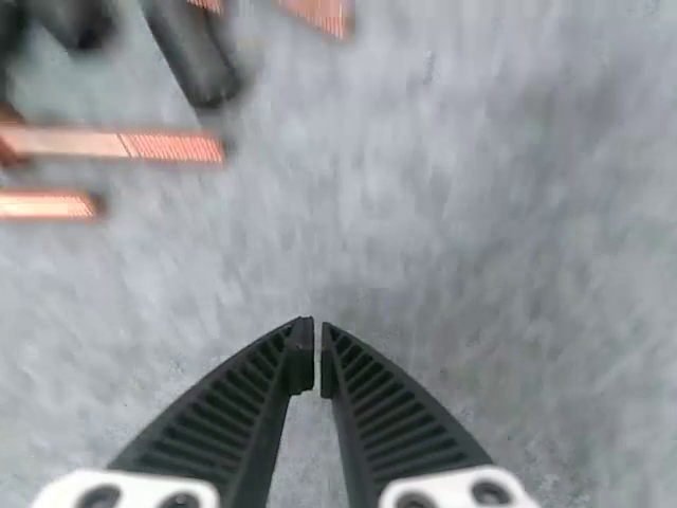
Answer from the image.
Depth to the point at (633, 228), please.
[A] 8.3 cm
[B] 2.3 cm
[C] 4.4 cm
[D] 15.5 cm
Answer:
D
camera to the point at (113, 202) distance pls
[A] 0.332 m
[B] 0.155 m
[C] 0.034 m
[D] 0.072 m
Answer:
B
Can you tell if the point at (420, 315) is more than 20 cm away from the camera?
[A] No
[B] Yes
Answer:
A
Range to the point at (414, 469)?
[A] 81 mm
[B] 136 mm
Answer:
A
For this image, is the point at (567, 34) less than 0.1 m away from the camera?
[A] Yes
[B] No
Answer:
B
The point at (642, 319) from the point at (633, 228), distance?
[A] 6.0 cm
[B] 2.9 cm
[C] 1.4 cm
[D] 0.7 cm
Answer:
B
